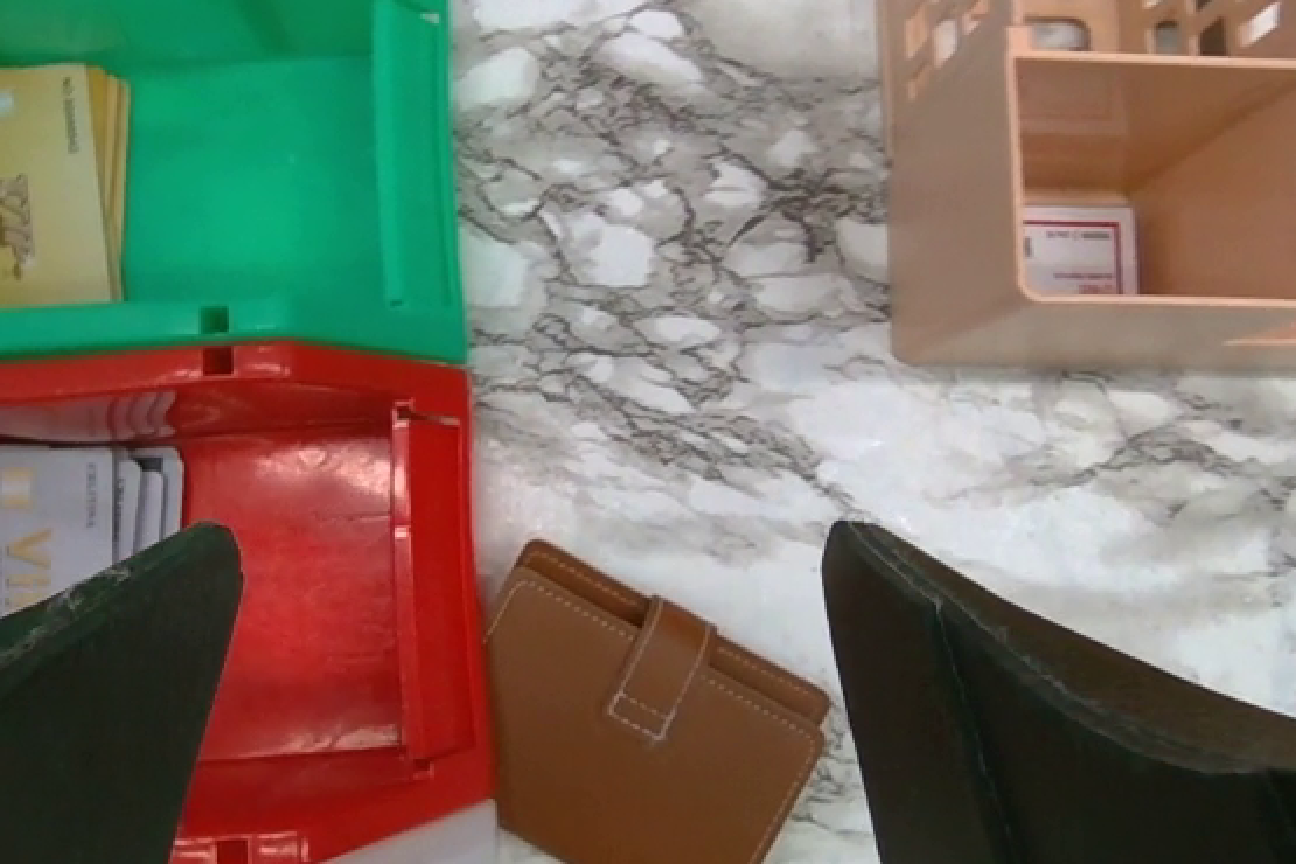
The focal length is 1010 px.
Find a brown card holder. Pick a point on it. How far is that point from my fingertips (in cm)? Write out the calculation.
Where the fingertips would meet: pixel (534, 546), depth ≈ 14.9 cm
Brown card holder: pixel (659, 732), depth ≈ 28.7 cm
Ahead = object depth − fingertip depth = 28.7 − 14.9 = 13.8 cm
Right of the fingertips ≈ 2.9 cm
Down from the fingertips ≈ 7.0 cm
Total distance = √(ahead² + right² + down²) = √(13.8² + 2.9² + 7.0²) = 15.7 cm
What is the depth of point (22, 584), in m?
0.285
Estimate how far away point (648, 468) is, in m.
0.320
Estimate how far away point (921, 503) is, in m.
0.322
